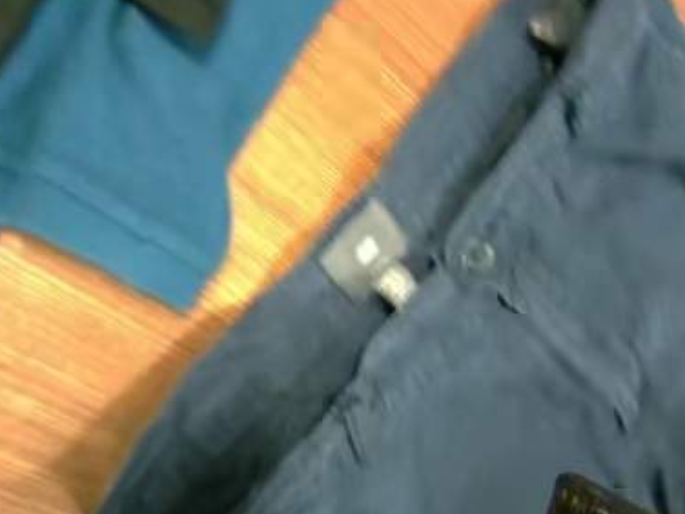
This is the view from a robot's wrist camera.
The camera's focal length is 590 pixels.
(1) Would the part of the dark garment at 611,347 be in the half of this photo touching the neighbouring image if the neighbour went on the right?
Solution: Yes
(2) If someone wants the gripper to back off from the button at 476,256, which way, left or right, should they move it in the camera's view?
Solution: Left
